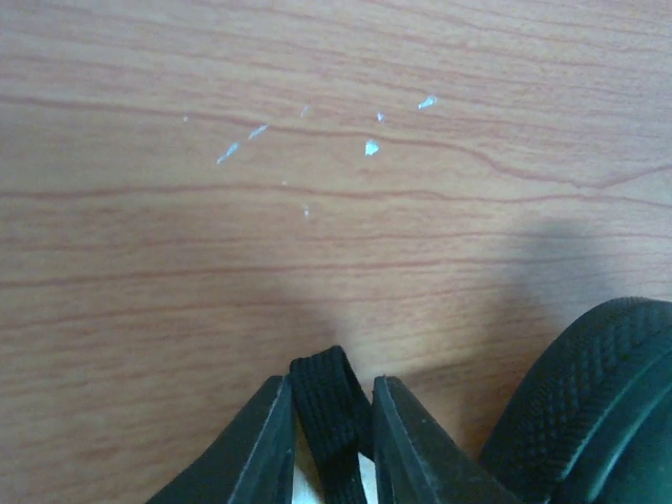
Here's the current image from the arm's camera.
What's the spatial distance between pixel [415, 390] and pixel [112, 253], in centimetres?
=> It comes to 8.3 centimetres.
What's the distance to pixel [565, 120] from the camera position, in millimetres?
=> It's 142 millimetres away.
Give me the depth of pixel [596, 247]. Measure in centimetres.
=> Its depth is about 14.4 centimetres.
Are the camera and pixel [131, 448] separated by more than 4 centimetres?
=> yep
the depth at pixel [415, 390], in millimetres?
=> Somewhere near 113 millimetres.
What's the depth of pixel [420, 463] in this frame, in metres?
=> The depth is 0.056 metres.
